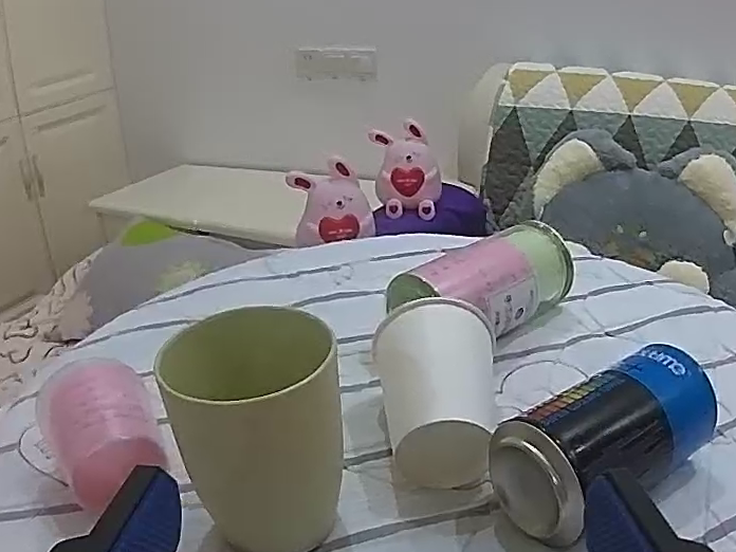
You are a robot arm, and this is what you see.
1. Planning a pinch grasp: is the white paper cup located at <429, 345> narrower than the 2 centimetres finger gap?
nope
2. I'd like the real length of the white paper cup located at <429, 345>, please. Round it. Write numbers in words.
ten centimetres
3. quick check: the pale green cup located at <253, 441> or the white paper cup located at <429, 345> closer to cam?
the pale green cup
